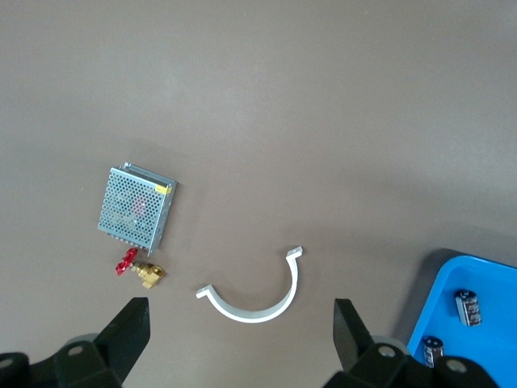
### Along the gripper's axis, how far is the box @ x=136, y=205 ahead of the jaws?
34.9 cm

### Where does the box @ x=136, y=205 sit, left or right, with respect to the gripper?
left

